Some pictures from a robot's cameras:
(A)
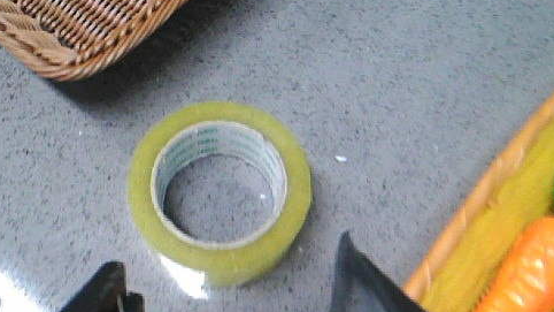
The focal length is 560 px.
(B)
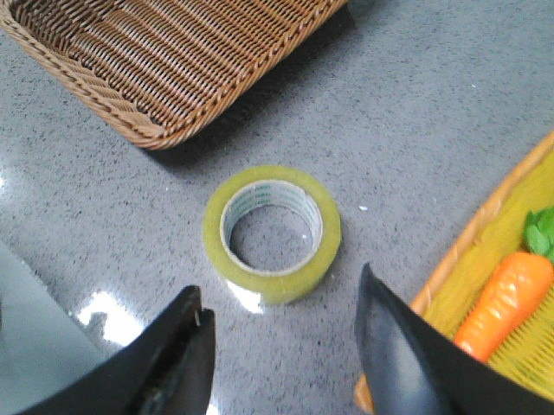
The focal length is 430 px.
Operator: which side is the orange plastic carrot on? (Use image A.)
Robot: right
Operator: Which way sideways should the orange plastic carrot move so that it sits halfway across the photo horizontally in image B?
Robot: left
